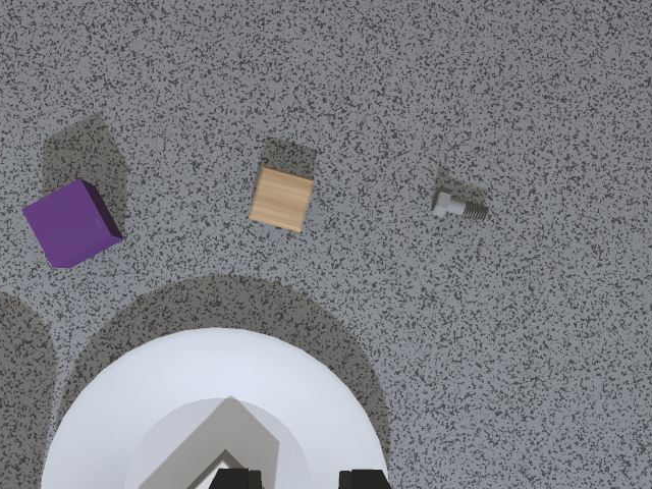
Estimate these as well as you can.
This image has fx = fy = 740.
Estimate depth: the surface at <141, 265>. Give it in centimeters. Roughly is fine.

The surface at <141, 265> sits about 36 cm away.

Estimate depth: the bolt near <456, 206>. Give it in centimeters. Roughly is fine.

The bolt near <456, 206> sits about 36 cm away.

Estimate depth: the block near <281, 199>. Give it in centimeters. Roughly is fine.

The block near <281, 199> sits about 35 cm away.

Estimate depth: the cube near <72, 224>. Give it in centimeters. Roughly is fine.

The cube near <72, 224> sits about 33 cm away.

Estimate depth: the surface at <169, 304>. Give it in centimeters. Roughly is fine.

The surface at <169, 304> sits about 36 cm away.

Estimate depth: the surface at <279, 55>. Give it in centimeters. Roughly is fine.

The surface at <279, 55> sits about 37 cm away.

